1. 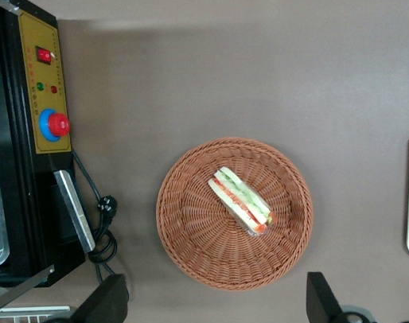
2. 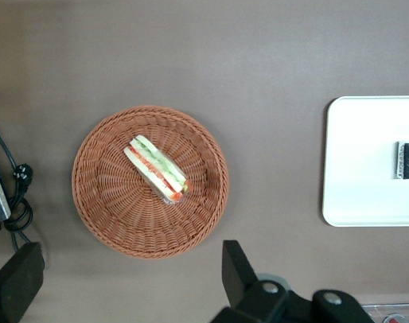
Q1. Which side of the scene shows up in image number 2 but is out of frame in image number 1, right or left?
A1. right

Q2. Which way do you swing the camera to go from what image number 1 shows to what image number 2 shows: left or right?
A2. right

